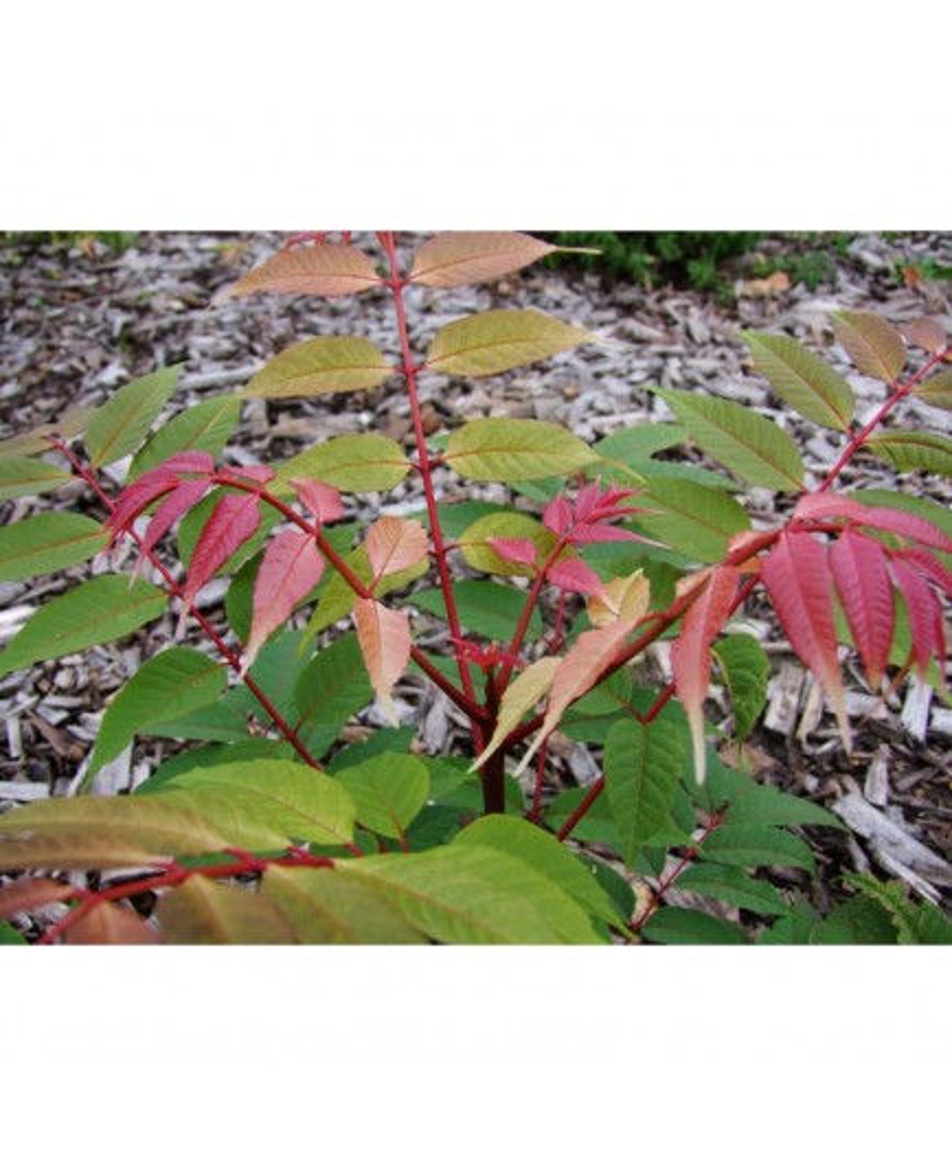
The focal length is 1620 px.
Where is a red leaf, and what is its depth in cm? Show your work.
Pixel: (700, 650)
Endpoints: (698, 779), (720, 564)
Size in the image = sqrt((720 - 698)^2 + (779 - 564)^2) = 216 px
Actual size ≈ 8.7 cm
Depth = focal length * actual size / size in the image = 1620 * 8.7 / 216 = 65.2 cm
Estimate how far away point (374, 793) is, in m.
0.791
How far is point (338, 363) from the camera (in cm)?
85.5
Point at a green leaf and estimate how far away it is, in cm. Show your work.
Pixel: (477, 896)
Endpoints: (338, 863), (599, 937)
Size in the image = sqrt((599 - 338)^2 + (937 - 863)^2) = 271 px
Actual size ≈ 10.4 cm
Depth = focal length * actual size / size in the image = 1620 * 10.4 / 271 = 62.2 cm
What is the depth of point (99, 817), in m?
0.612
